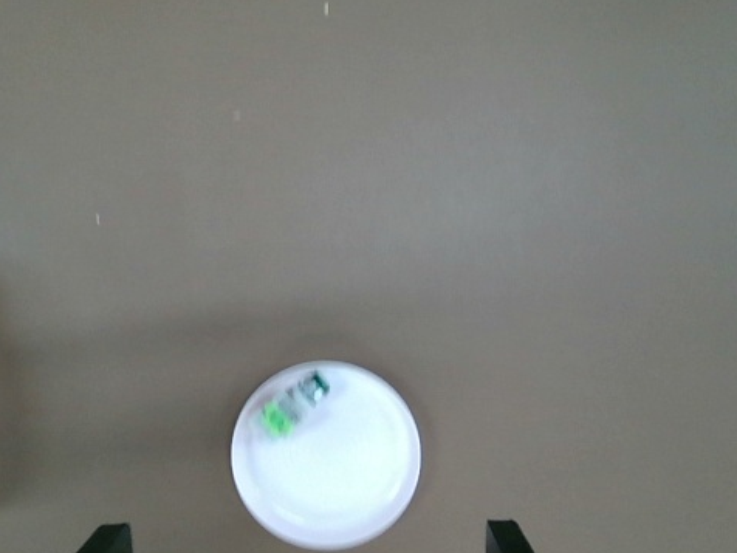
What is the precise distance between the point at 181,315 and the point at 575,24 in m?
0.463

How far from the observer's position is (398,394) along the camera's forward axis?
1.931 ft

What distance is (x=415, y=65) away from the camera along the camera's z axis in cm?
57.5

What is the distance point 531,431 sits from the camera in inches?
23.35

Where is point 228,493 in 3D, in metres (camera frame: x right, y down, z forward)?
(-0.142, 0.220, 0.589)

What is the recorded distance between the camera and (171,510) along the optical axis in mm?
588

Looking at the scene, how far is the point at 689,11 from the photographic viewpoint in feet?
1.900

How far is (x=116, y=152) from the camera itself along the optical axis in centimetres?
57.2

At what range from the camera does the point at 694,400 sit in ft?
1.954

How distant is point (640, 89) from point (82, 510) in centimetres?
68.7

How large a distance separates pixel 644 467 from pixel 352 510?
0.298 meters

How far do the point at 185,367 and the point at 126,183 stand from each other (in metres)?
0.187

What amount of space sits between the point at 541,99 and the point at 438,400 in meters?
0.303

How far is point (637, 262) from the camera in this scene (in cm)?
58.8

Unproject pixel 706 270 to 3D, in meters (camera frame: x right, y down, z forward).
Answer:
(0.328, -0.005, 0.590)

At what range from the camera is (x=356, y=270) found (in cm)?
58.2

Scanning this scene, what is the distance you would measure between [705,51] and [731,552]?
1.627 feet

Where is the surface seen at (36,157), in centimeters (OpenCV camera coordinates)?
(-32.0, -11.4, 57.0)
